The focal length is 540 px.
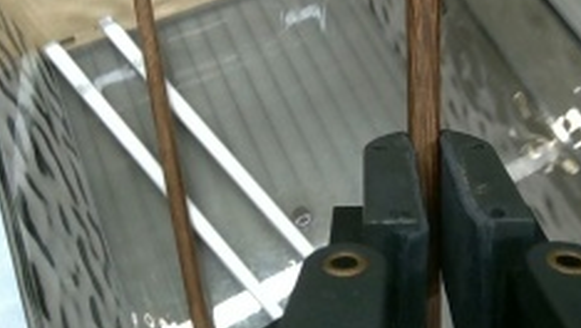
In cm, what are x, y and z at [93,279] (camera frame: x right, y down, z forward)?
(-6.7, 4.0, 20.2)

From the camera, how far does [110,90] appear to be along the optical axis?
25.9 centimetres

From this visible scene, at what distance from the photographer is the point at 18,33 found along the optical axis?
0.243 meters

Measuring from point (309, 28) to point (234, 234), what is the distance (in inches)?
4.24

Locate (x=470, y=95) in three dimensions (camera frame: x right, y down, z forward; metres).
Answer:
(0.070, -0.026, 0.201)

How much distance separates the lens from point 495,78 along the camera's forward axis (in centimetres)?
17.7

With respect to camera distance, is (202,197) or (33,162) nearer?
(33,162)

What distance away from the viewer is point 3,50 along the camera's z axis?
0.700ft

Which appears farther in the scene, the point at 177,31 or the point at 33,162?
the point at 177,31

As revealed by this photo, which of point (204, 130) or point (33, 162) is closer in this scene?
point (33, 162)

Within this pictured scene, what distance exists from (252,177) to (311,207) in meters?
0.028

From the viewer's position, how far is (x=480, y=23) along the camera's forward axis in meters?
0.174

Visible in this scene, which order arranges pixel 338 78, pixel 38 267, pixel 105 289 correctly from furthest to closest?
pixel 338 78 → pixel 105 289 → pixel 38 267

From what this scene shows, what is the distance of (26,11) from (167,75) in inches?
2.43

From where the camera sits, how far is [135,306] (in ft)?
0.719

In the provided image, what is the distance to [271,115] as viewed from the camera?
24.8 centimetres

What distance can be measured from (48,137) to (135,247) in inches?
2.08

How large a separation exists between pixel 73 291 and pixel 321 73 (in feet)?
0.453

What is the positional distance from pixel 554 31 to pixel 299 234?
124 millimetres

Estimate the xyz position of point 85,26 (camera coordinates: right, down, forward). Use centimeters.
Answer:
(-9.3, -6.5, 26.6)

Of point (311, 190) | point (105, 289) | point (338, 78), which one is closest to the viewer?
point (105, 289)

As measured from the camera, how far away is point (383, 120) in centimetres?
24.3

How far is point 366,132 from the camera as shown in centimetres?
24.1
